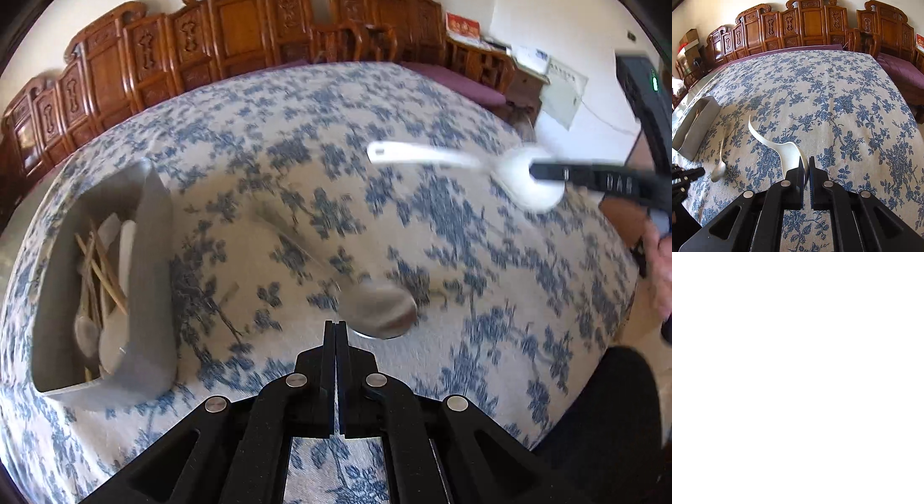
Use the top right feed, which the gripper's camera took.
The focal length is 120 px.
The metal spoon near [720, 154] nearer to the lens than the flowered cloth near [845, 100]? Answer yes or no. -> Yes
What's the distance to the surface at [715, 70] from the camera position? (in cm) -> Roughly 127.3 cm
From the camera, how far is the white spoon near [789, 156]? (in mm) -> Roughly 143 mm
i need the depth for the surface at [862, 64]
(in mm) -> Roughly 390 mm
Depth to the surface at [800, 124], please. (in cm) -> Roughly 23.6 cm
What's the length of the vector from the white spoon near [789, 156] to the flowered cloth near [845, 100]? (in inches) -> Roughly 7.7 in
